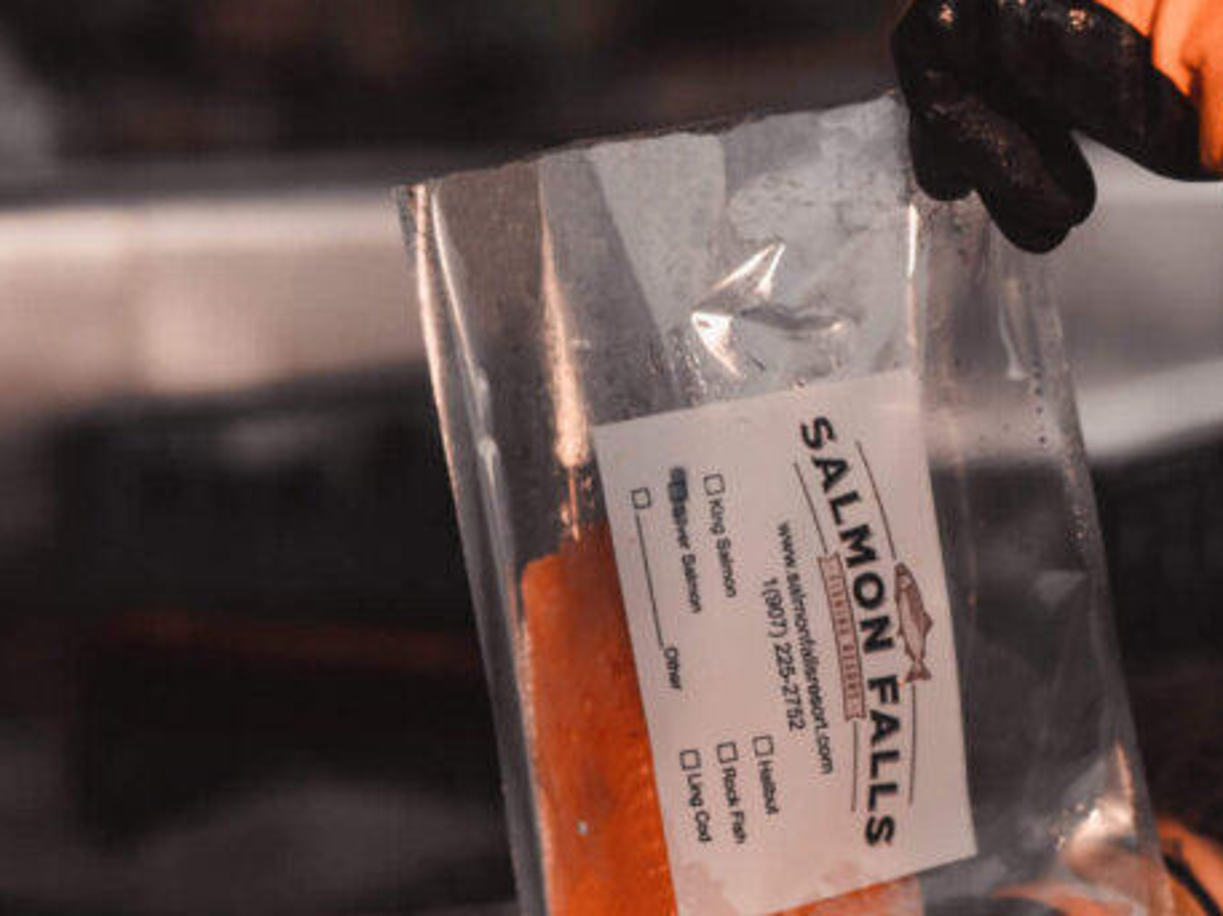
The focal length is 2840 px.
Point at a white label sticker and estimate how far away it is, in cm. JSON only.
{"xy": [793, 641], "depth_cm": 85.3}
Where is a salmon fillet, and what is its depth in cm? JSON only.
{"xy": [624, 895], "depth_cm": 86.0}
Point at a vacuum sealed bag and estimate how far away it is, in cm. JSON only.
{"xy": [782, 614], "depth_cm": 85.2}
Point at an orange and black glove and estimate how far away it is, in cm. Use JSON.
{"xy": [1130, 54], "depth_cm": 83.2}
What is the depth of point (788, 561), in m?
0.85
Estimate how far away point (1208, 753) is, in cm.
106.8
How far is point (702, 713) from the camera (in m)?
0.85
